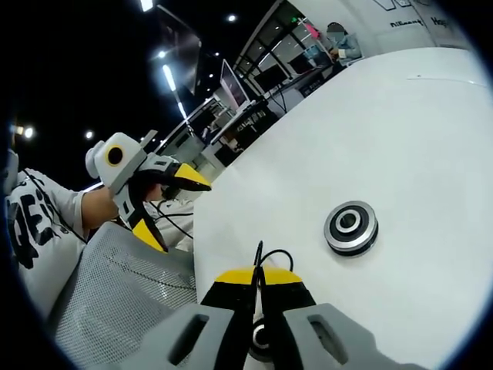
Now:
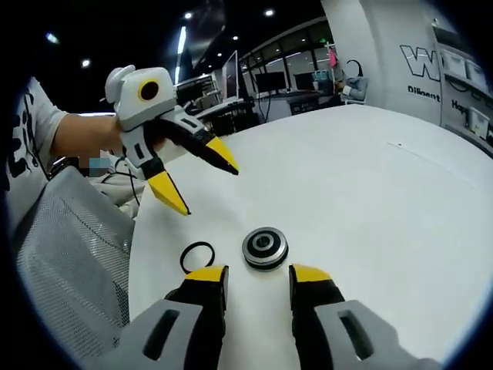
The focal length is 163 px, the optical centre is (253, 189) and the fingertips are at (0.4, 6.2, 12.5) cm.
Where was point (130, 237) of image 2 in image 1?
[193, 271]
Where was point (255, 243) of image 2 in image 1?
[339, 225]
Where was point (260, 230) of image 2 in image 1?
[341, 208]
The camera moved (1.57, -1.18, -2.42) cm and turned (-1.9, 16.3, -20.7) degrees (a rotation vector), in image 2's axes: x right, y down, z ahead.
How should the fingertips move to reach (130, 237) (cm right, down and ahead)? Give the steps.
Same point in image 1: (193, 271)
Lens distortion: too large to triangulate
Depth by eye ≈ 23.1 cm
Right of the camera ≈ -23.1 cm
Down from the camera ≈ 8.9 cm
Offset = (right, down, depth) − fingertips = (-23.1, 8.9, 23.1) − (0.4, 6.2, 12.5) = (-23.5, 2.7, 10.6) cm
If I closed now, would that point be between the fingertips? no
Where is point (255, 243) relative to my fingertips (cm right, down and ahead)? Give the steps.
Same point in image 1: (339, 225)
Lens distortion: too large to triangulate
Depth by eye ≈ 14.2 cm
Right of the camera ≈ 0.1 cm
Down from the camera ≈ 5.0 cm
Offset = (right, down, depth) − fingertips = (0.1, 5.0, 14.2) − (0.4, 6.2, 12.5) = (-0.3, -1.2, 1.7) cm
If I closed now, would that point be between the fingertips? no
